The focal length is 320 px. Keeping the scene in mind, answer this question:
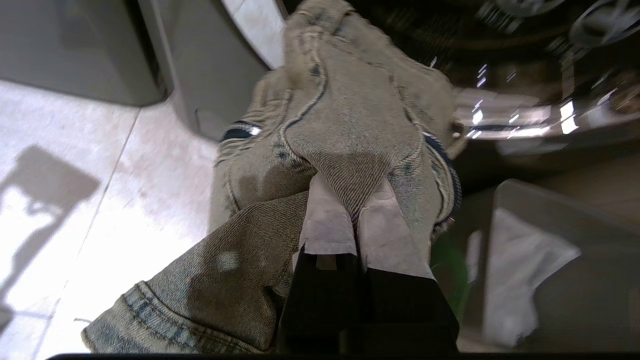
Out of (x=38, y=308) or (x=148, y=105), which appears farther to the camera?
(x=148, y=105)

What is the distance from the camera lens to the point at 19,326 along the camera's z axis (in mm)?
516

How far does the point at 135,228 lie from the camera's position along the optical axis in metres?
0.617

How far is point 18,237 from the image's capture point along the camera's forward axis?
1.768 feet

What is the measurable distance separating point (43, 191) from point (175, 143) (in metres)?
0.237

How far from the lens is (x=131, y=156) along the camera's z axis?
64.4 centimetres

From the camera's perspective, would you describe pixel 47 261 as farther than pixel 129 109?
No

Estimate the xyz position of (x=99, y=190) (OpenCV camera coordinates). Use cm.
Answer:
(-41.7, 2.1, 60.5)

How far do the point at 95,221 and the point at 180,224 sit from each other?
5.72 inches

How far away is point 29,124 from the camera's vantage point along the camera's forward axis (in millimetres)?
588

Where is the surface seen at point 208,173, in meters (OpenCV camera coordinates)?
(-0.242, -0.012, 0.695)

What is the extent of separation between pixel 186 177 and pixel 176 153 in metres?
0.057

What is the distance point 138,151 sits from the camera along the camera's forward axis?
2.137 feet

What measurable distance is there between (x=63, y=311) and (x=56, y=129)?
32.8 cm

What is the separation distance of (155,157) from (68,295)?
284 mm

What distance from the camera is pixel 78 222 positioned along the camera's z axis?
1.902 feet

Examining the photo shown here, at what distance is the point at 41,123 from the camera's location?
1.964ft

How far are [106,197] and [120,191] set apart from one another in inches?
0.96

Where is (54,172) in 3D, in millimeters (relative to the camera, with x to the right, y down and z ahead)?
(-481, -12, 580)

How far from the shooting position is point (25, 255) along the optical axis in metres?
0.538

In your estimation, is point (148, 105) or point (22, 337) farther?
point (148, 105)
